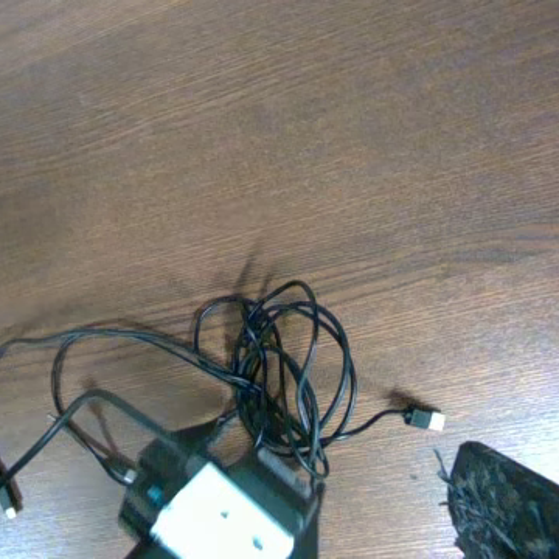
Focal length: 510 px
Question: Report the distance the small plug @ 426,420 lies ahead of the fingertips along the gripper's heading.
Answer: 8.0 in

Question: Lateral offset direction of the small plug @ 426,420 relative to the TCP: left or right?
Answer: Right

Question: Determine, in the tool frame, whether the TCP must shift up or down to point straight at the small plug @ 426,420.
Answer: Down

